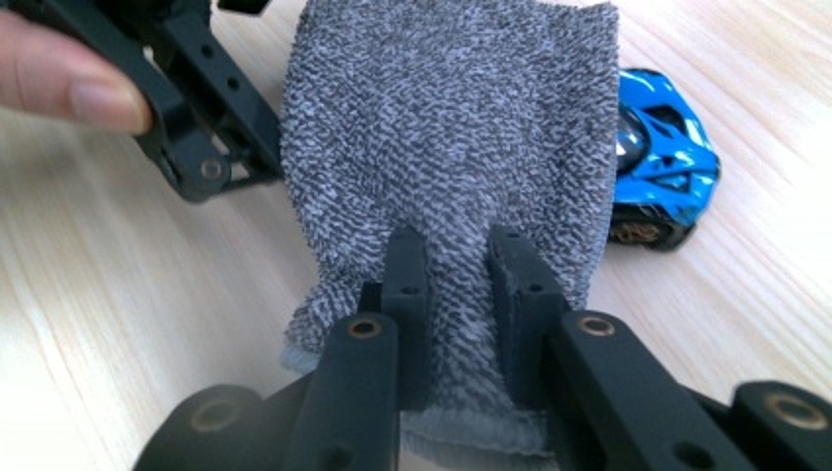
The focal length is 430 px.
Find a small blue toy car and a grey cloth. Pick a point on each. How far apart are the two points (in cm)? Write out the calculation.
Small blue toy car: pixel (668, 161), depth: about 15.7 cm
Grey cloth: pixel (452, 103), depth: about 11.9 cm
Gap in the image plane: about 8.4 cm
Depth gap = 15.7 - 11.9 = 3.8 cm
Total distance = sqrt(gap in the image plane^2 + depth gap^2) = sqrt(8.4^2 + 3.8^2) = 9.2 cm
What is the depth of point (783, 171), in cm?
17.9
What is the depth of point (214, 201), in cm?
17.2
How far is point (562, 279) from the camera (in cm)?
9.7
